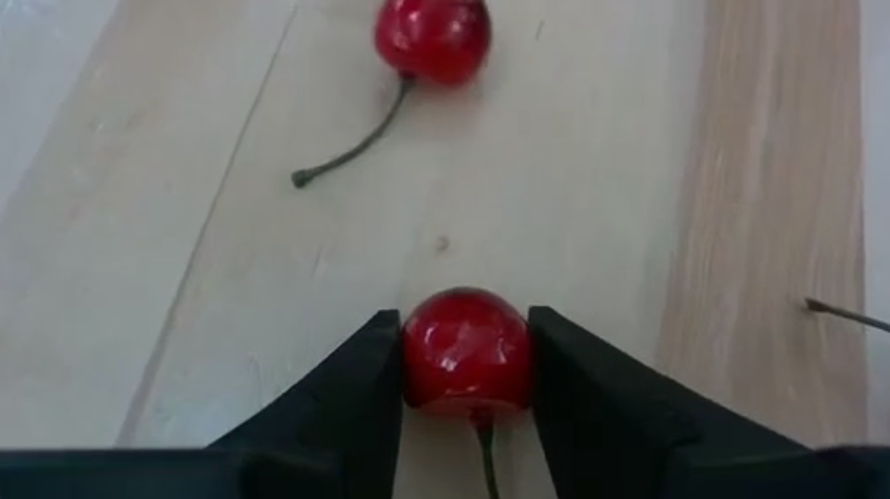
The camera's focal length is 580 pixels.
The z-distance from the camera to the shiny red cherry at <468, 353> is 8.6 cm.
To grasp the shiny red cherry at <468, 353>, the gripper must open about 2.0 cm.
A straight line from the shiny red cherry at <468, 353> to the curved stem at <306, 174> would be 5.1 cm long.
